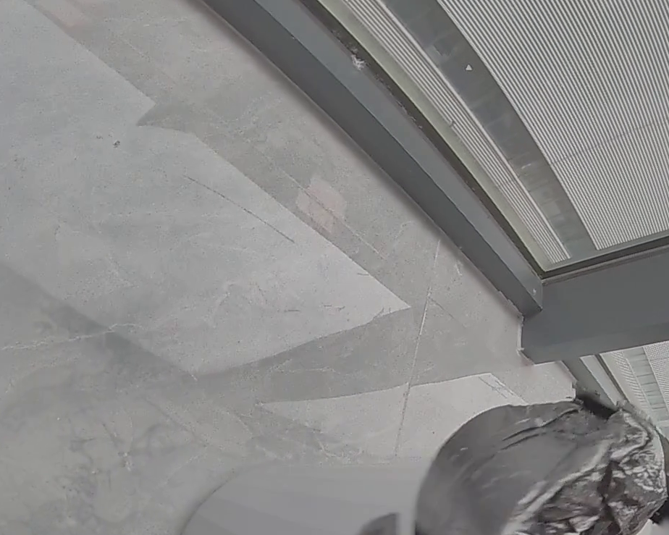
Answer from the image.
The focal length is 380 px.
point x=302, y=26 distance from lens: 0.413 m
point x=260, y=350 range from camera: 0.317 m
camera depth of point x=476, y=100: 0.464 m
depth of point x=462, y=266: 0.561 m
